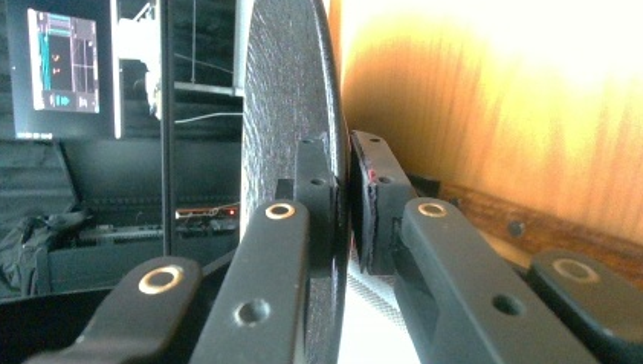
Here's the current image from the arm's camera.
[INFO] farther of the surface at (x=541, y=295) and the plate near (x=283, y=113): the plate near (x=283, y=113)
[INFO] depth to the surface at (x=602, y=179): 10.1 cm
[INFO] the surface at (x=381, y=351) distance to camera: 18.8 cm
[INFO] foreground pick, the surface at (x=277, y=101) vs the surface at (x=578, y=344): the surface at (x=578, y=344)
